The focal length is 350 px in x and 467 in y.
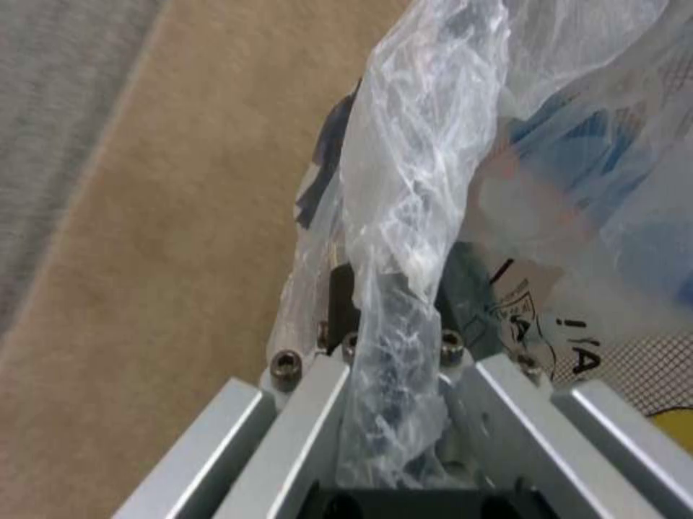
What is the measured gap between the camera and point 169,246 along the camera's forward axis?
402 millimetres

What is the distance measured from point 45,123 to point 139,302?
0.637 feet

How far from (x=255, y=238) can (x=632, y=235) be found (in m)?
0.365

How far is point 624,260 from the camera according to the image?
0.630 ft

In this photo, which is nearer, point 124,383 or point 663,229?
point 663,229

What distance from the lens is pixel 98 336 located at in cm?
35.8

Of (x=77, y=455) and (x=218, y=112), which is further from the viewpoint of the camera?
(x=218, y=112)

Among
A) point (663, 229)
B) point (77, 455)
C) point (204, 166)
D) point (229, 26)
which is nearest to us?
point (663, 229)

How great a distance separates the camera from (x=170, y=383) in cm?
37.0

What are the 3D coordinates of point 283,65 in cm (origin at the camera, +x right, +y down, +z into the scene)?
(-9.3, -21.8, 51.3)

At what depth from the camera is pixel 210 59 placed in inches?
18.82

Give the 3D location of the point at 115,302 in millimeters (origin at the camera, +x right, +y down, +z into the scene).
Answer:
(-246, 31, 371)

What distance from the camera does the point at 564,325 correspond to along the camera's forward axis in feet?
0.722

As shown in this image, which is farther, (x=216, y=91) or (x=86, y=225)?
(x=216, y=91)

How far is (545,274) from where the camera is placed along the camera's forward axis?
21.9 centimetres

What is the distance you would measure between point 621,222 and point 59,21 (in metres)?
0.595

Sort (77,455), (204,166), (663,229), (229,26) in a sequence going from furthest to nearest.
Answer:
(229,26) > (204,166) > (77,455) > (663,229)

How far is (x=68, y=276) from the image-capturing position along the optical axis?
14.31 inches

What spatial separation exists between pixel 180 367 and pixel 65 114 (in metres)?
0.263

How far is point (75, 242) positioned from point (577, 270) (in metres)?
0.460

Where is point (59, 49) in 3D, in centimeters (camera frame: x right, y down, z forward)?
(-34.9, -19.5, 42.1)

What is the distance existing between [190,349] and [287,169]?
21.0 centimetres

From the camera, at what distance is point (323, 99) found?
520mm
